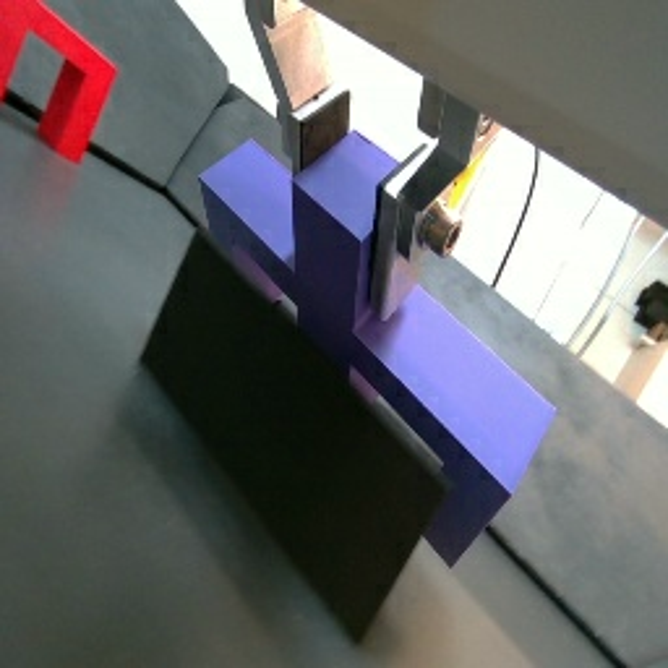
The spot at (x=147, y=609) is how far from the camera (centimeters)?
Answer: 9.2 cm
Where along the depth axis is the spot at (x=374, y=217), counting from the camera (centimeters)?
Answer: 12.0 cm
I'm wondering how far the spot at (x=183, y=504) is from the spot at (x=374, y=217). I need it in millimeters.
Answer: 87 mm
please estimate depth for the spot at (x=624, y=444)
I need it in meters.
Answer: 0.375 m
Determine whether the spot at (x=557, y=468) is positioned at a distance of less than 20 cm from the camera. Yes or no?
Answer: no
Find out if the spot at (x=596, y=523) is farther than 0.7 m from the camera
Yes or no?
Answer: no
